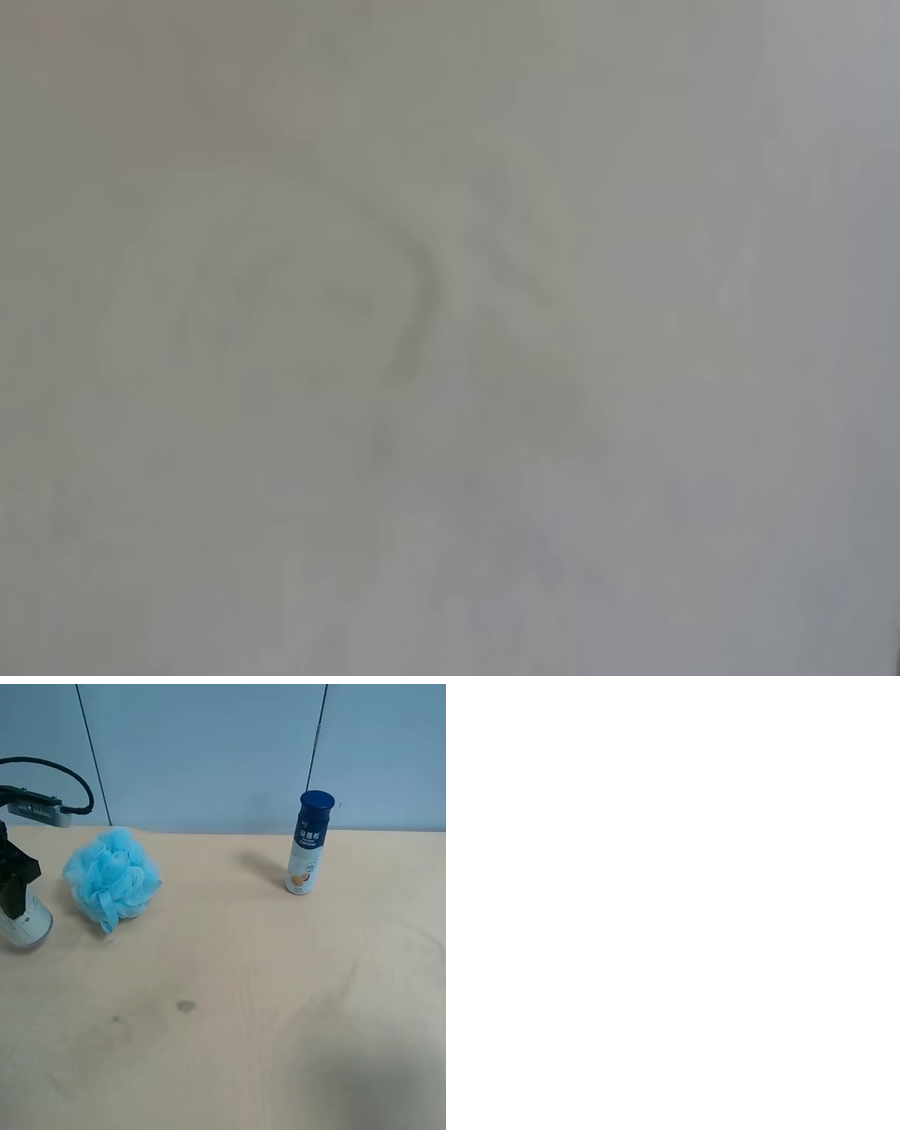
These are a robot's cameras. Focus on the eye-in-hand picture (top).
Input: Guess how far pixel (61, 29) is from the lens. Roughly is fine.
Output: 50 centimetres
Input: What's the length of the vector from pixel (216, 643) to pixel (793, 564)? Roughly is fine.
Output: 16 centimetres
Input: Let me know the depth of pixel (200, 350). Roughly is fine.
Output: 43 centimetres
Input: From where this photo was taken, how far away is pixel (456, 187)? Roughly is fine.
Output: 47 centimetres
Input: Depth of pixel (149, 494) from the viewer? Roughly is fine.
Output: 40 centimetres
Input: How far is pixel (149, 494) away from pixel (544, 302)? Roughly is fine.
Output: 13 centimetres
